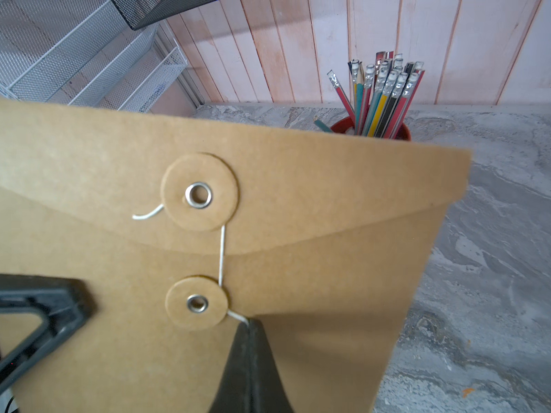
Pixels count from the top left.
Give the depth of the point at (303, 194) relative to the camera. In millimeters, please. Reply in plain English.
From the look of it, the point at (303, 194) is 81 mm from the camera.
Judge whether the point at (79, 185) lies more than 29 mm away from the camera.
Yes
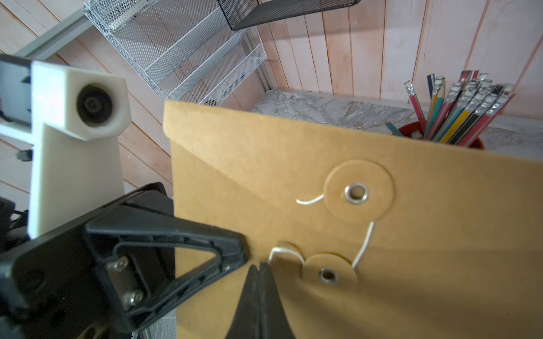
Give the depth of the point at (323, 271) relative to the camera. In millimeters, please. Reply in plain English.
From the look of it, the point at (323, 271) is 84 mm from the camera.
Judge whether the point at (41, 23) lies more than 200 mm away from the camera.
Yes
